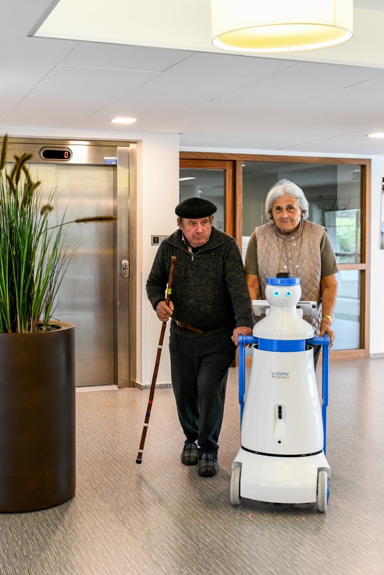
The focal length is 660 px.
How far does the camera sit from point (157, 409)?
17.1 feet

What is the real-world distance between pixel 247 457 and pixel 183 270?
1.12m

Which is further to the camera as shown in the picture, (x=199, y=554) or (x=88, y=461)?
(x=88, y=461)

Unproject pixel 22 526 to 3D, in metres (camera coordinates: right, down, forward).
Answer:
(-0.77, 1.09, 3.00)

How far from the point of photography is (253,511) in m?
3.20

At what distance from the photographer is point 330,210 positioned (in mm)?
7422

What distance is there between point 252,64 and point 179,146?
9.13ft

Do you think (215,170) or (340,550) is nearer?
(340,550)

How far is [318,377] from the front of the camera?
643cm

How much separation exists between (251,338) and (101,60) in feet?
5.46

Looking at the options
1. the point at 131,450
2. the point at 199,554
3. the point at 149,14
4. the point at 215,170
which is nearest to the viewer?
the point at 199,554

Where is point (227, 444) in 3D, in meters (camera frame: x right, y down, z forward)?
(0.23, 1.01, 4.27)

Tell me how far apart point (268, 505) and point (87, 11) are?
8.62ft

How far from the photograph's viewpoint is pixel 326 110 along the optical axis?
4.79 meters

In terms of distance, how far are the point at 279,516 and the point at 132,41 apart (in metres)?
2.42

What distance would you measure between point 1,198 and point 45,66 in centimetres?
96

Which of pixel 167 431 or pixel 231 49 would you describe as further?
pixel 167 431

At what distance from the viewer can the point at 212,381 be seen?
368cm

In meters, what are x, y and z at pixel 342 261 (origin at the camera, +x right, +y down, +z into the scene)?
(1.70, -0.30, 7.45)

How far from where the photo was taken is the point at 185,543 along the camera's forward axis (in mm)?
2857

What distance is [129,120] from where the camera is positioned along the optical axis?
5.28m

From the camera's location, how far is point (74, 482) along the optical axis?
3373 mm

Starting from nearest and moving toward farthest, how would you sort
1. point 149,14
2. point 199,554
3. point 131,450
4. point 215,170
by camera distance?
1. point 199,554
2. point 149,14
3. point 131,450
4. point 215,170
